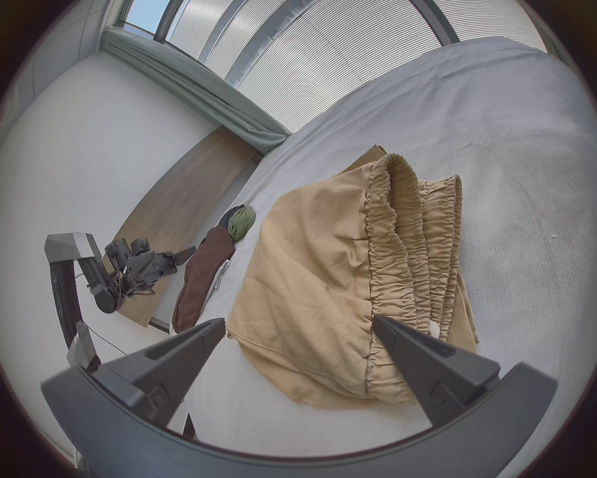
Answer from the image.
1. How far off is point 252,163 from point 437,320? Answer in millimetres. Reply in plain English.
They're about 1417 millimeters apart.
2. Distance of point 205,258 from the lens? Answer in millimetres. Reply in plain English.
463 millimeters or so.
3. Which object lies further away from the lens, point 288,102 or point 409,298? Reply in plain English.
Point 288,102, I'd say.
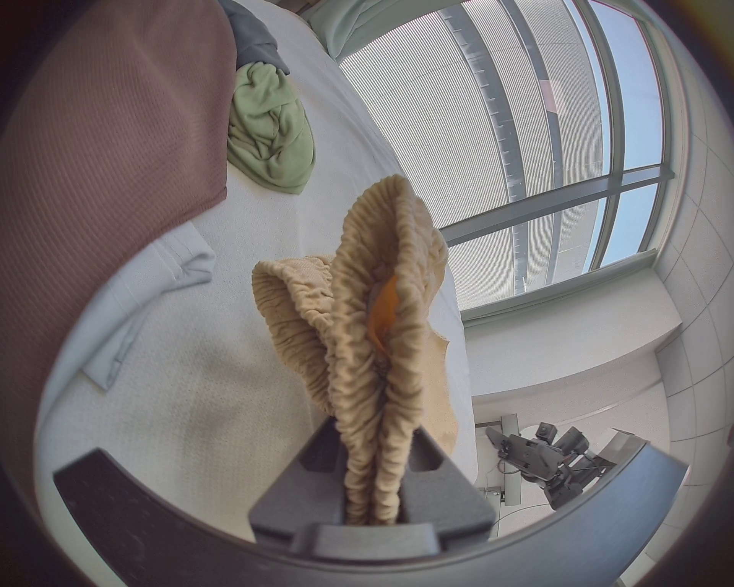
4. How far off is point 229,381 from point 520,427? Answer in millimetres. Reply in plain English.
They're about 2791 millimeters apart.
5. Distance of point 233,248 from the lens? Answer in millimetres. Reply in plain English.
109 millimeters or so.
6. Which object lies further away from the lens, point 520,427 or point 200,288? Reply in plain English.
Point 520,427, I'd say.
